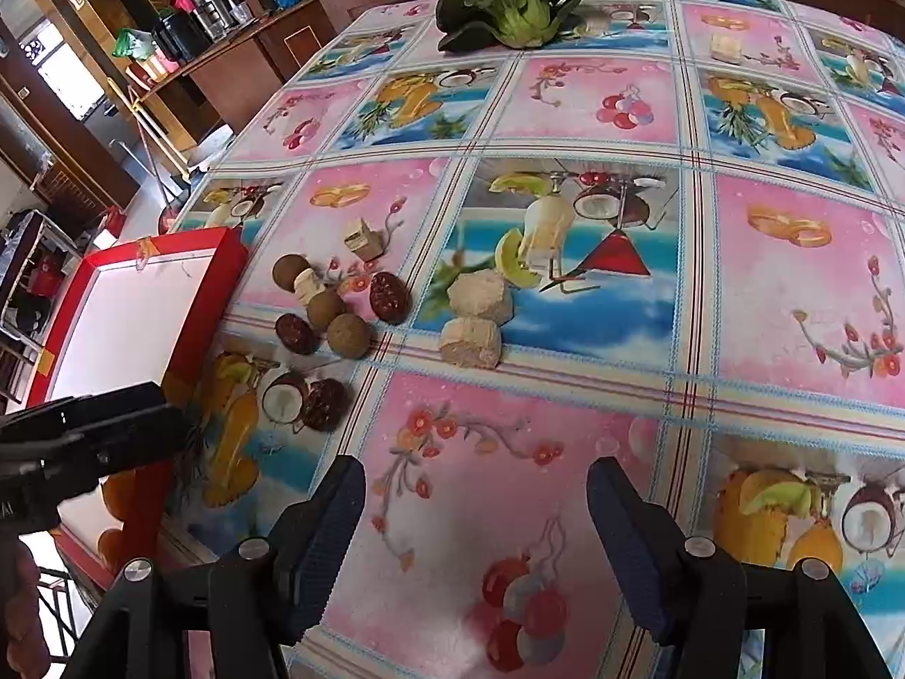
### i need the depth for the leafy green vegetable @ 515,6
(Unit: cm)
Roughly 27.7 cm.

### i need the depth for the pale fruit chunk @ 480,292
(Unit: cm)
Roughly 18.7 cm.

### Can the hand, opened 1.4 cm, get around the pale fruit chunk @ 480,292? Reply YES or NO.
NO

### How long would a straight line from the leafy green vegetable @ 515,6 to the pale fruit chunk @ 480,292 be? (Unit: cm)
~28.5 cm

